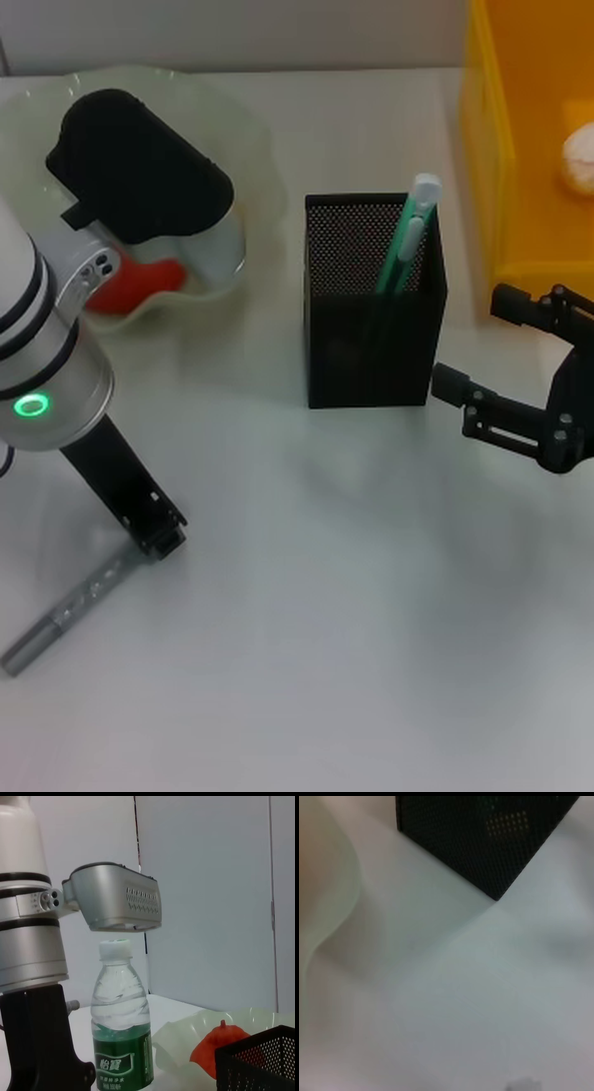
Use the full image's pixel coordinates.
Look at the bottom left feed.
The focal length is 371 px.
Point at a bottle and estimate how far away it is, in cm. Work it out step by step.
Location: (121, 1029)
Endpoints: (91, 1017), (149, 1014)
Size in pixels = sqrt((149 - 91)^2 + (1017 - 1014)^2) = 58 px
Physical size: about 5.8 cm
Distance = focal length * physical size / size in pixels = 371 * 5.8 / 58 = 37.1 cm
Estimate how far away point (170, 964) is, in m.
0.858
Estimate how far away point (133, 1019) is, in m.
0.371
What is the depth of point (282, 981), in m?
0.611
